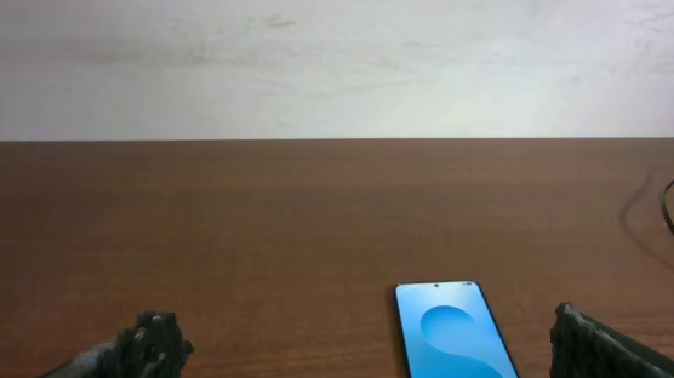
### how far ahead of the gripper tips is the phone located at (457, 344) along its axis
5.6 inches.

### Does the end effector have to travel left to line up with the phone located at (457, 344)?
Nope.

